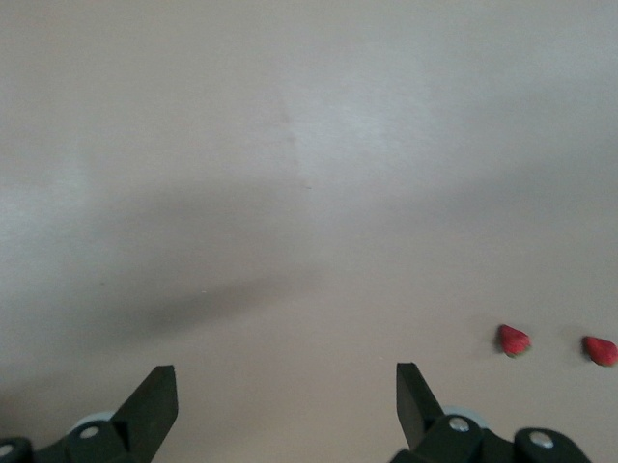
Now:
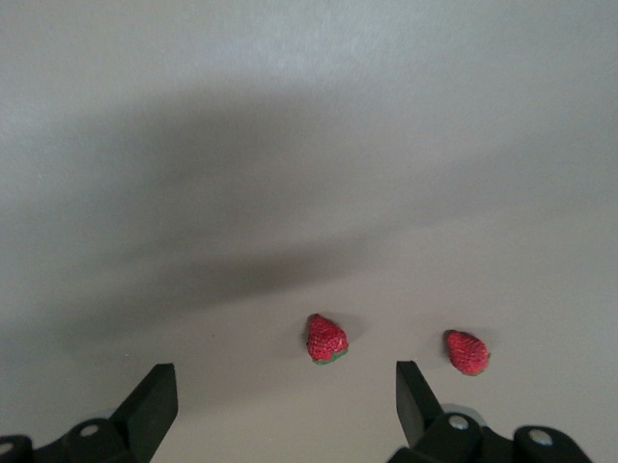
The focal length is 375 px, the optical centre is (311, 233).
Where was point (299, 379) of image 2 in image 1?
[489, 375]
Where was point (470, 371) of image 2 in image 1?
[610, 361]
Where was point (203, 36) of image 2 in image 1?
[461, 159]
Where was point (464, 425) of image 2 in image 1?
on the gripper
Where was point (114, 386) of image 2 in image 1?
[368, 383]
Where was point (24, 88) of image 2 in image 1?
[366, 187]
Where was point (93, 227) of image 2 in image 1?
[382, 267]
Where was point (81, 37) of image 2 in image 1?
[401, 160]
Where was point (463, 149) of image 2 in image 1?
[591, 217]
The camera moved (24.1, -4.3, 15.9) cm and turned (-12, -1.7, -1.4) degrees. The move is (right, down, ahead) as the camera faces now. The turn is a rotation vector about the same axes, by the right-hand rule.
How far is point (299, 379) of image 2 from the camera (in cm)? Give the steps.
Same point in image 1: (489, 375)
Lens distortion: small
Corrected for the turn = (489, 375) rotated by (12, 1.7, 1.4) degrees = (490, 296)
Disparity in x = 490 - 299 = 191 px
Pixels from centre = 490 - 311 = 179 px
Depth = (focal length * move right - pixels from centre * move ahead) / disparity = (375 * 24.1 - 179 * 15.9) / 191 = (9037.5 - 2846.1) / 191 = 6191.4 / 191 = 32.4 cm
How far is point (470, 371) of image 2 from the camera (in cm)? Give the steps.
Same point in image 1: (610, 361)
Lens distortion: small
Corrected for the turn = (610, 361) rotated by (12, 1.7, 1.4) degrees = (611, 287)
Disparity in x = 611 - 470 = 141 px
Pixels from centre = 611 - 311 = 300 px
Depth = (focal length * move right - pixels from centre * move ahead) / disparity = (375 * 24.1 - 300 * 15.9) / 141 = (9037.5 - 4770) / 141 = 4267.5 / 141 = 30.3 cm
